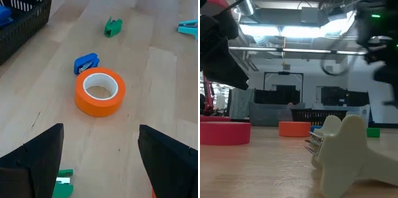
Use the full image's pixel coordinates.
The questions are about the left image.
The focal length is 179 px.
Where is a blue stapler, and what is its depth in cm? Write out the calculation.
Position in the image: (85, 62)
Opposite edges: (73, 67), (98, 57)
Span in pixels = sqrt((98 - 73)^2 + (67 - 57)^2) = 27 px
Physical span: about 3.9 cm
Distance from the camera = focal length * physical span / span in pixels = 179 * 3.9 / 27 = 25.9 cm
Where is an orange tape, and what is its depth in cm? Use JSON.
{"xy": [99, 91], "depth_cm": 24.4}
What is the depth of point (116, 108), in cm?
22.2
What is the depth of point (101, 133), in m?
0.21
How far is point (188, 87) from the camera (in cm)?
26.5
